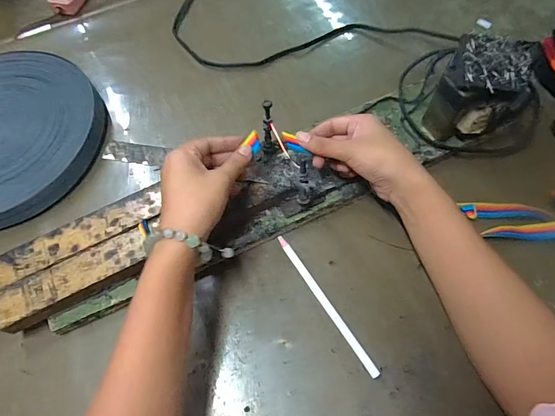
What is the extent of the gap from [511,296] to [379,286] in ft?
0.395

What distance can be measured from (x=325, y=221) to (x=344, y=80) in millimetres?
227

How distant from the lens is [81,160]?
465 millimetres

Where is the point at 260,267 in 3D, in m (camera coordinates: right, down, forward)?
(-0.018, 0.064, 0.406)

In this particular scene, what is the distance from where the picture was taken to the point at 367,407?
0.343 m

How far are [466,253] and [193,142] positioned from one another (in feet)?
0.870

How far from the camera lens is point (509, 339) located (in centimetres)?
31.5

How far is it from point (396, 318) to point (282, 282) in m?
0.121

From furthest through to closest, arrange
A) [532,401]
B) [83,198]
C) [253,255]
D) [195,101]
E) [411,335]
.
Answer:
[195,101]
[83,198]
[253,255]
[411,335]
[532,401]

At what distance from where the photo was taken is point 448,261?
346 mm

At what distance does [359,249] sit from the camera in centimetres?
41.8

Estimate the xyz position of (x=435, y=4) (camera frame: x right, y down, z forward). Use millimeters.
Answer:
(242, -310, 583)

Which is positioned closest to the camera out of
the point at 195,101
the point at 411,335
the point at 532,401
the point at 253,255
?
the point at 532,401

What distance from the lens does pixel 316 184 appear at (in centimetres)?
43.2

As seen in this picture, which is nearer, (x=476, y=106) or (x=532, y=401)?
(x=532, y=401)

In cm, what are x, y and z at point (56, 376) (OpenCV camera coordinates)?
(-21.9, 16.6, 37.0)

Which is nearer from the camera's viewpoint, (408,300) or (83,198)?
(408,300)

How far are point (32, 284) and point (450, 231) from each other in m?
0.396

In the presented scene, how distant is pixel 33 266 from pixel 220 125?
10.61 inches

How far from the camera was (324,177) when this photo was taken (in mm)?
436

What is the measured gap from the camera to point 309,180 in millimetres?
433

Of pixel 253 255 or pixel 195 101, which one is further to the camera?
pixel 195 101

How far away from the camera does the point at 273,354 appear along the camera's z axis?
14.34 inches
